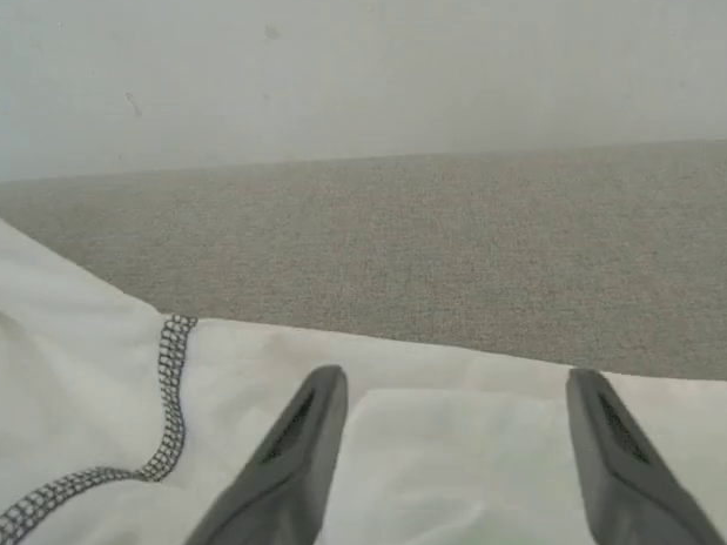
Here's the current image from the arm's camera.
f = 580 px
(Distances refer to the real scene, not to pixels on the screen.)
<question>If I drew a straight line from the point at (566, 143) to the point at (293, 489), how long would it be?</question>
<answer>About 439 mm, straight-line.</answer>
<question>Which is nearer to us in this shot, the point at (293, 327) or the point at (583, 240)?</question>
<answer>The point at (293, 327) is closer to the camera.</answer>
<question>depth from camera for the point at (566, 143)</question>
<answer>The depth is 463 mm.</answer>
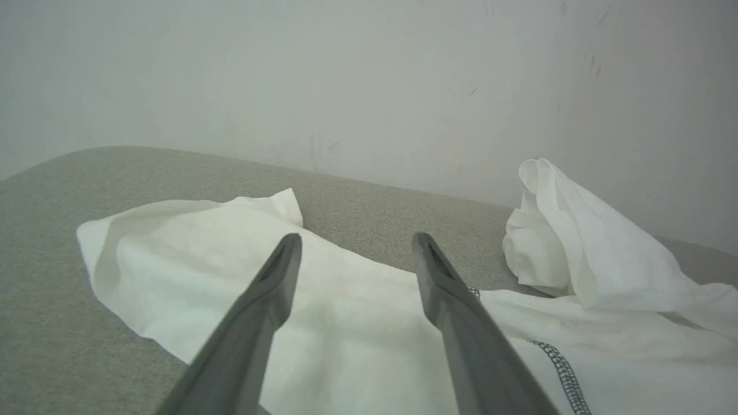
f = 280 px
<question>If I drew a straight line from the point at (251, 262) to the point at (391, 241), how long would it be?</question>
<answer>About 115 mm, straight-line.</answer>
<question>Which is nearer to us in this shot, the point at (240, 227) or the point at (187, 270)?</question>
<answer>The point at (187, 270) is closer to the camera.</answer>
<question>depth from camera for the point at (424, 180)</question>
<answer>The depth is 516 mm.</answer>
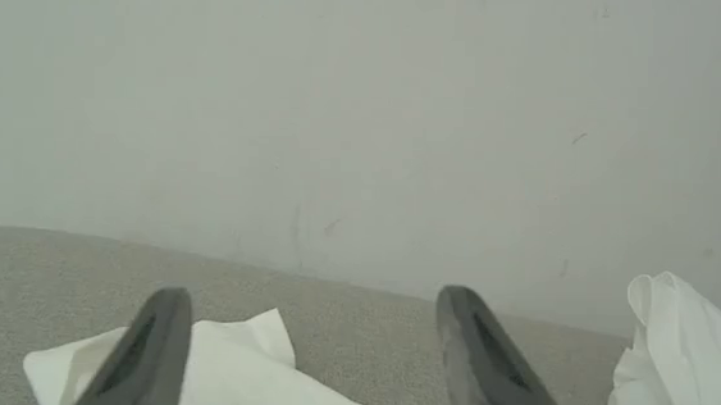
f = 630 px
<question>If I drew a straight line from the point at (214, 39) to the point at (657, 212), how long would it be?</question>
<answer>About 426 mm, straight-line.</answer>
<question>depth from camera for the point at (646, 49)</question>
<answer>The depth is 532 mm.</answer>
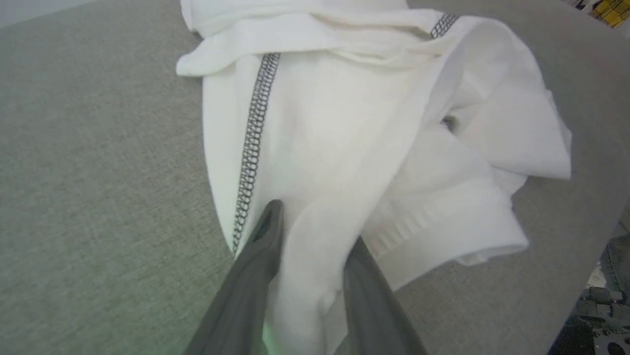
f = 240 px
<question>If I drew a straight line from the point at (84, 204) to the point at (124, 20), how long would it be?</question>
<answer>About 172 mm, straight-line.</answer>
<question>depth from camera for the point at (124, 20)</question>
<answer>The depth is 193 mm.</answer>
